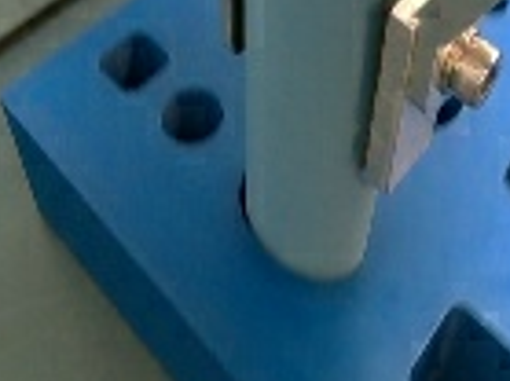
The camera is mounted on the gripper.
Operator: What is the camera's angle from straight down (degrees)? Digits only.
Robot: 41
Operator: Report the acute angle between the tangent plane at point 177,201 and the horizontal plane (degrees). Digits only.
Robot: 0
